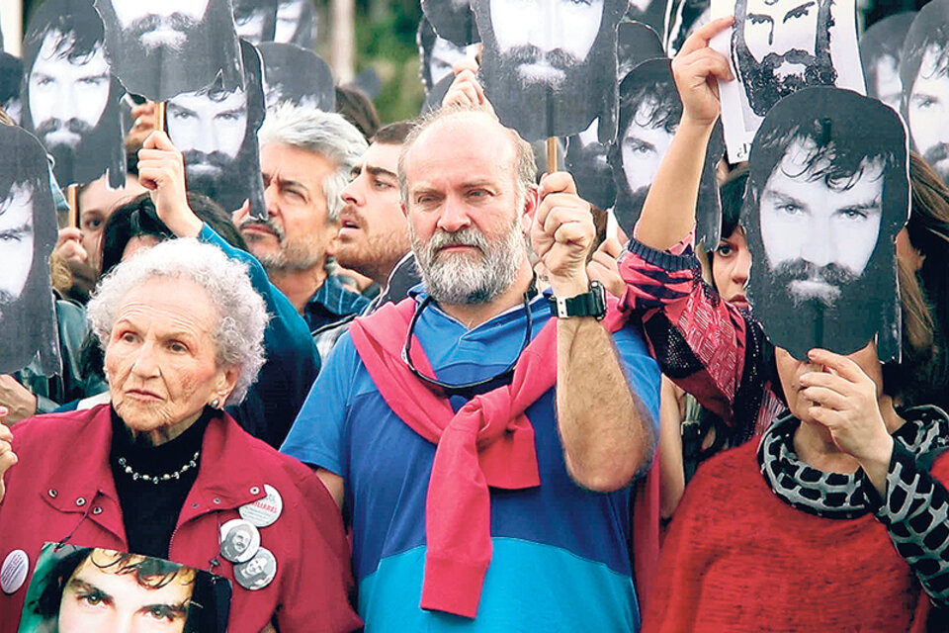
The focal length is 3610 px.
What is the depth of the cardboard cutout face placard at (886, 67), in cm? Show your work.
Edge pixels: (914, 11), (898, 110)
Real span ≈ 31.1 cm
Apparent span = √((914 − 898)² + (110 − 11)²) = 100 px
Depth = focal length × real span / apparent span = 3610 × 31.1 / 100 = 1122.7 cm
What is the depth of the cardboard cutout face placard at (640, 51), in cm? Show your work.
Edge pixels: (621, 22), (620, 81)
Real span ≈ 16.6 cm
Apparent span = √((621 − 620)² + (81 − 22)²) = 59 px
Depth = focal length × real span / apparent span = 3610 × 16.6 / 59 = 1015.7 cm
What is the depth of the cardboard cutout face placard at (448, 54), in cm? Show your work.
Edge pixels: (424, 17), (424, 93)
Real span ≈ 25.2 cm
Apparent span = 93 − 17 = 76 px
Depth = focal length × real span / apparent span = 3610 × 25.2 / 76 = 1197.0 cm
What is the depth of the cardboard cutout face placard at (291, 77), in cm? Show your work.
Edge pixels: (264, 79), (333, 79)
Real span ≈ 22.0 cm
Apparent span = 333 − 264 = 69 px
Depth = focal length × real span / apparent span = 3610 × 22.0 / 69 = 1151.0 cm
